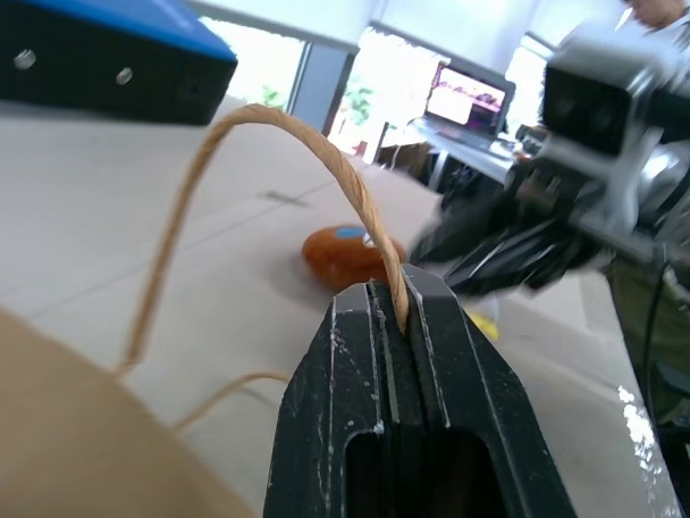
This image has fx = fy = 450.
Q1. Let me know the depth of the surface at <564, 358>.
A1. I'd say 39.5 cm.

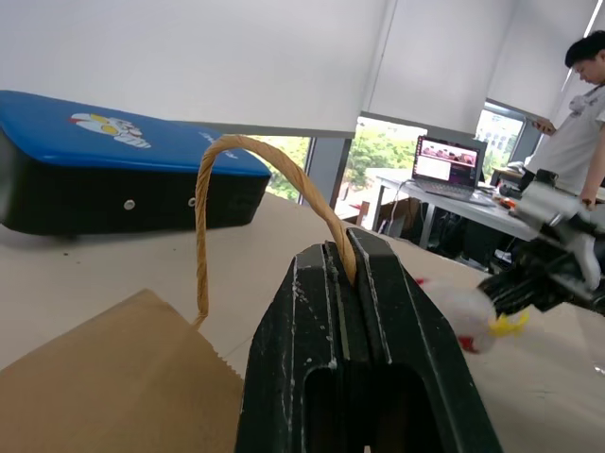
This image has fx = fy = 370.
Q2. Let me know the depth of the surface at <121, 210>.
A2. I'd say 44.3 cm.

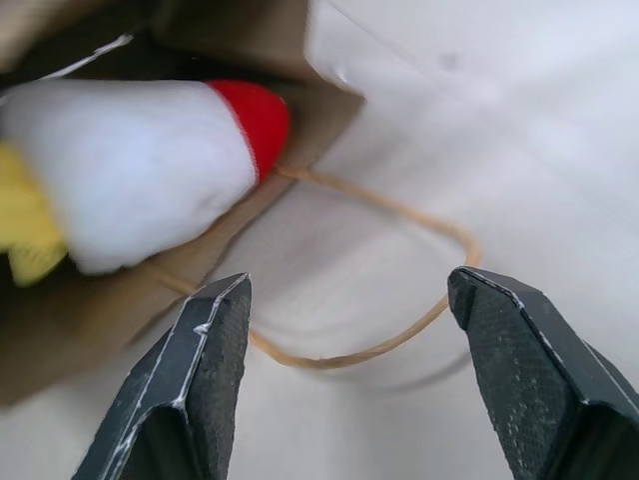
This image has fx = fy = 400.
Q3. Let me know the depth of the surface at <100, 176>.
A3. I'd say 12.3 cm.

